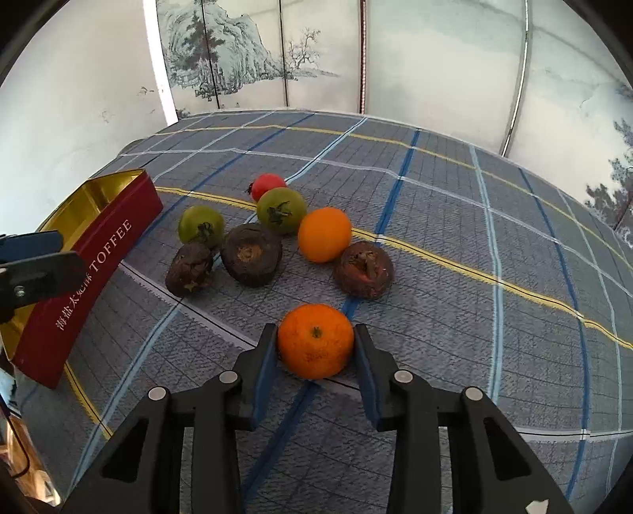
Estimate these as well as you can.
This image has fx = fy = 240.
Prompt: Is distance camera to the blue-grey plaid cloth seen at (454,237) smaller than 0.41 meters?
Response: yes

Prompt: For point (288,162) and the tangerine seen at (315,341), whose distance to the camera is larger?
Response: point (288,162)

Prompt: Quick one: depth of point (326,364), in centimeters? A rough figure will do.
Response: approximately 10 centimeters

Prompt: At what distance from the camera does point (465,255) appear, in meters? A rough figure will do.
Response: approximately 0.16 meters

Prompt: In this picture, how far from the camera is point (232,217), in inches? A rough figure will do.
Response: approximately 8 inches

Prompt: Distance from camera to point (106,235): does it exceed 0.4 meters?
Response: no

